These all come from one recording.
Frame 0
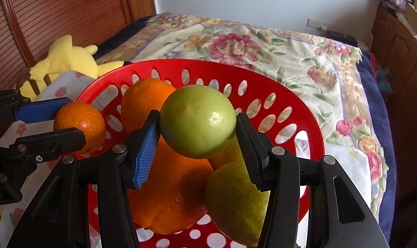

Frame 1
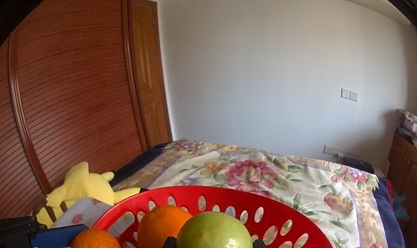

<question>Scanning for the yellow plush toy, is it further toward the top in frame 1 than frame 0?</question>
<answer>no</answer>
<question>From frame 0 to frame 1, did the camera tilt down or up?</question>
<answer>up</answer>
